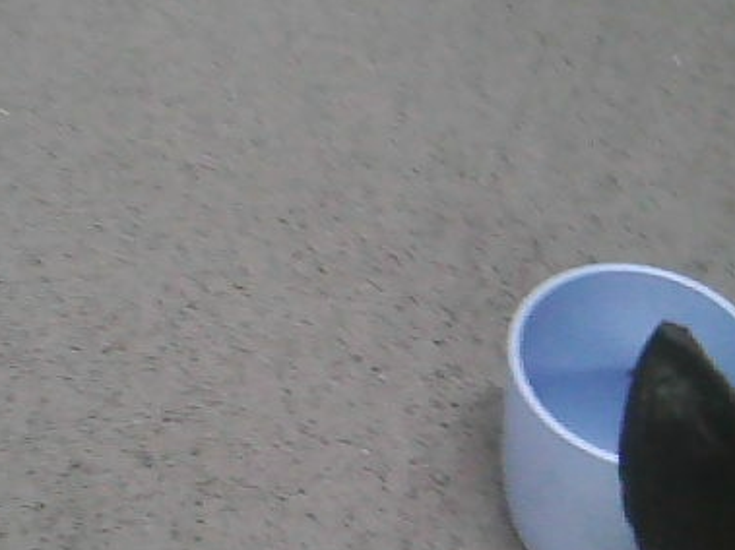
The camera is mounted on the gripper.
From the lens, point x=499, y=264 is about forty-seven centimetres away.
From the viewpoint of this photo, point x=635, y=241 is forty-eight centimetres away.
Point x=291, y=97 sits fifty-six centimetres from the camera.
